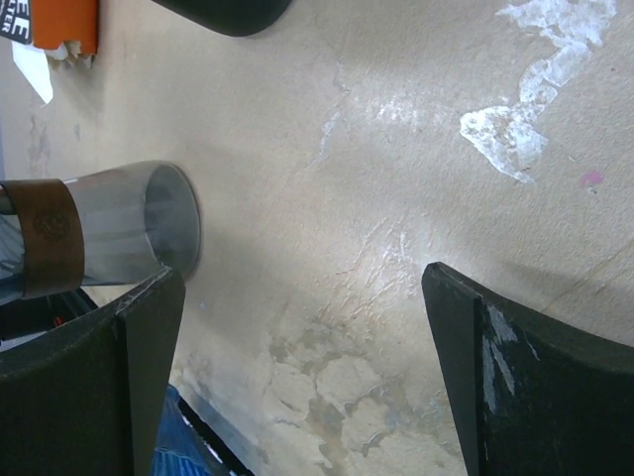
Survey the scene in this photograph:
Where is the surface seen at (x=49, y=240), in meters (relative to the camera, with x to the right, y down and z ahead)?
(-0.146, 0.001, 0.227)

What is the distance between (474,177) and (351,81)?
7.0 cm

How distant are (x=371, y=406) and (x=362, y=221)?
0.091 m

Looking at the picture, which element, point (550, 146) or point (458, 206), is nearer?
point (550, 146)

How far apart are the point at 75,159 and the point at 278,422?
34.9 centimetres

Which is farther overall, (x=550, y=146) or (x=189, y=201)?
(x=189, y=201)

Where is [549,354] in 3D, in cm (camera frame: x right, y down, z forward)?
(4.3, 2.1, 8.0)

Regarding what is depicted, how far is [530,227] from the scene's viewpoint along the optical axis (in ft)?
0.489

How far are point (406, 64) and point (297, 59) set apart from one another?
6.2cm

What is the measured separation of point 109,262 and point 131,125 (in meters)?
0.135

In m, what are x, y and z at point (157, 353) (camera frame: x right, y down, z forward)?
(-0.046, 0.033, 0.120)

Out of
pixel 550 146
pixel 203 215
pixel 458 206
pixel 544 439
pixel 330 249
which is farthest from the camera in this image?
pixel 203 215

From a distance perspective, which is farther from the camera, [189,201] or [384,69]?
[189,201]

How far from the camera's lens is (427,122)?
16.9 cm

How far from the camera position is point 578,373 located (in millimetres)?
68

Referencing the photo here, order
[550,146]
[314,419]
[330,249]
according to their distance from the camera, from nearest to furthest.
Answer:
[550,146] → [330,249] → [314,419]

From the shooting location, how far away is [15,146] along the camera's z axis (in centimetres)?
60.5

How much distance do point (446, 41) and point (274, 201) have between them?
11.7 cm

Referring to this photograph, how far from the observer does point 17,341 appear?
19.79 inches

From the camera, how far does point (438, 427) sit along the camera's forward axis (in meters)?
0.185

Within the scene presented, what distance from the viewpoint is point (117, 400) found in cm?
9.5

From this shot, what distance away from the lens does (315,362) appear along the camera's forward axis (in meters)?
0.232

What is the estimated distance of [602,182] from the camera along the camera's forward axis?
133 mm
